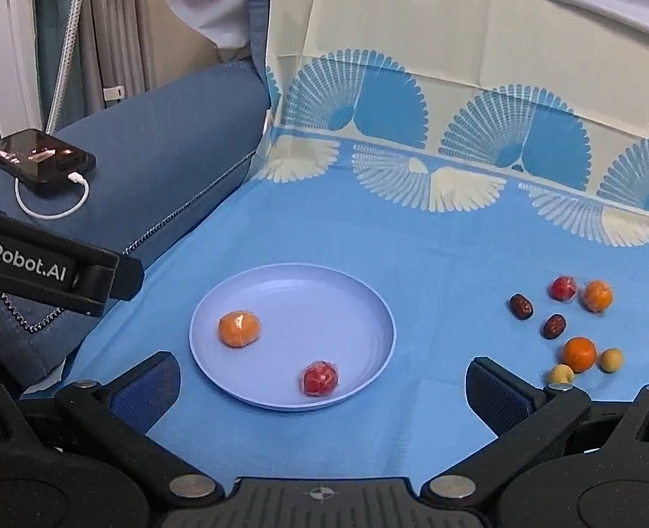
[request] From the camera's point of view, is the spot at pixel (37, 240) or the spot at pixel (133, 239) farther away?
[reply] spot at pixel (133, 239)
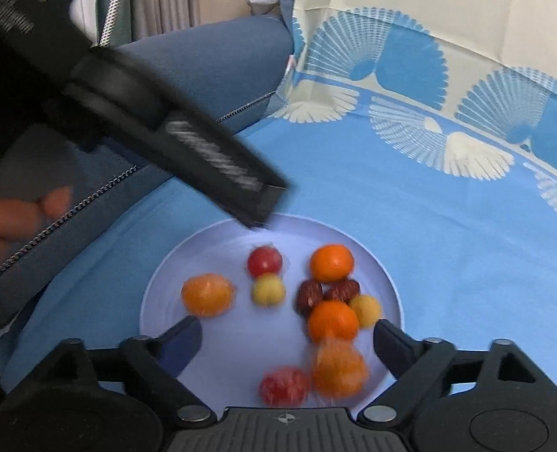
[request] From the camera's point of view, is the spot at pixel (265, 154) or the spot at pixel (183, 1) farther away?
[reply] spot at pixel (183, 1)
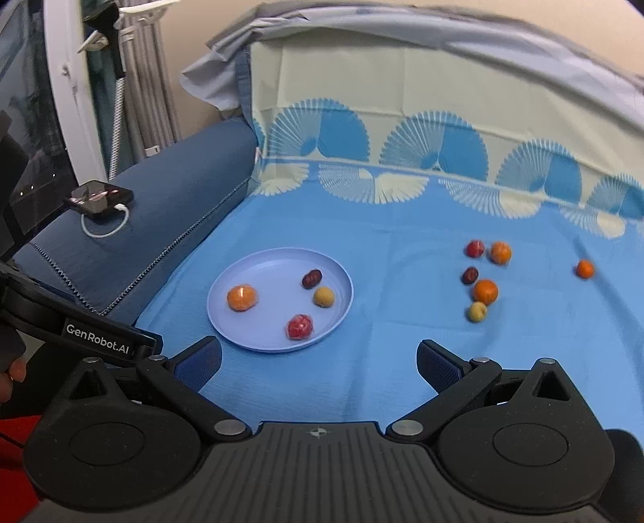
[request] From the camera's point of view, is the spot at pixel (519, 167) or the spot at pixel (456, 275) farther away?
[reply] spot at pixel (519, 167)
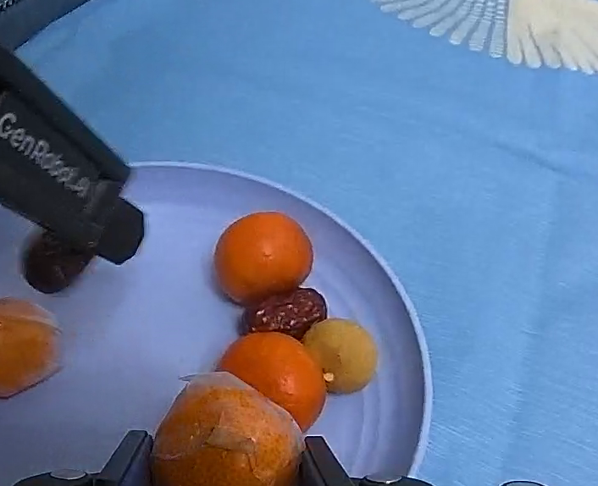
[request] From the camera's point of view, is the spot at pixel (412, 434) or the spot at pixel (301, 283) farther away?
[reply] spot at pixel (301, 283)
